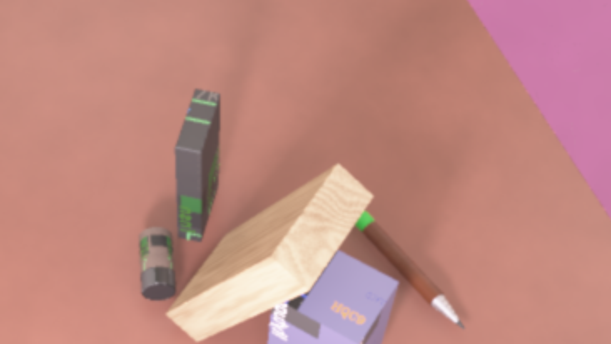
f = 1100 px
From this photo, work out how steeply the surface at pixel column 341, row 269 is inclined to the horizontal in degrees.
0 deg
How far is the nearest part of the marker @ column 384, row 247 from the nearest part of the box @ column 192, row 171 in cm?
11.2 centimetres
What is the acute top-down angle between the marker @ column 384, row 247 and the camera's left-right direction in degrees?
52 deg
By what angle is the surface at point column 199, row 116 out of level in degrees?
0 deg
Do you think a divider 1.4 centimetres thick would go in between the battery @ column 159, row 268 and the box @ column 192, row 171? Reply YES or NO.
NO
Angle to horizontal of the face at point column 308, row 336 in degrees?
90 deg
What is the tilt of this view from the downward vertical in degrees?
37 deg
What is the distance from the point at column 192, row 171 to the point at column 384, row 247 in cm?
16.8 centimetres
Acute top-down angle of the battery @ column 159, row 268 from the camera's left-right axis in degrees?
82 deg
